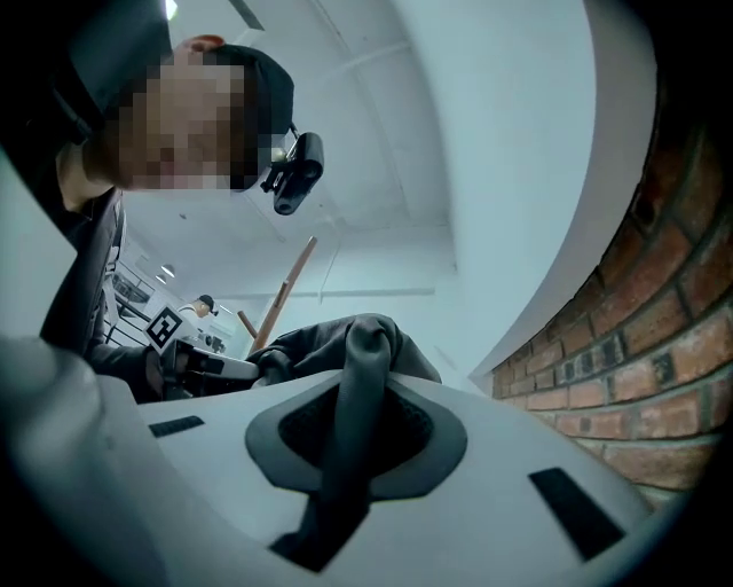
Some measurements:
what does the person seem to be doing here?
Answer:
they seem to be handling a piece of dark fabric with a hand-held gripper.
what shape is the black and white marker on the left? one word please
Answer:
square
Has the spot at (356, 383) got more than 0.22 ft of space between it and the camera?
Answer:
yes
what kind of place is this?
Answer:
it's an indoor room with a white ceiling and some exposed brick.
